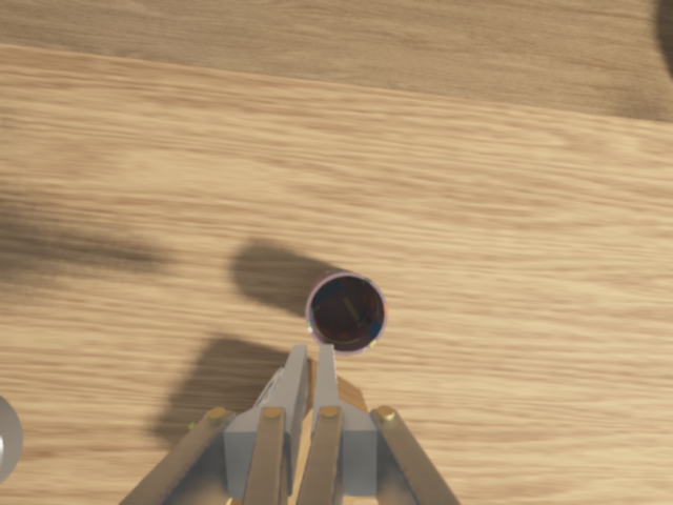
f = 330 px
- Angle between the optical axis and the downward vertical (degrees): 4 degrees
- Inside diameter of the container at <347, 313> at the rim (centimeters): 4.7 centimeters
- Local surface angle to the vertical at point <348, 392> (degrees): 0 degrees
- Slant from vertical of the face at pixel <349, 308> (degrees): 90 degrees
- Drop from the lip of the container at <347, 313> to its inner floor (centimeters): 6.9 centimeters
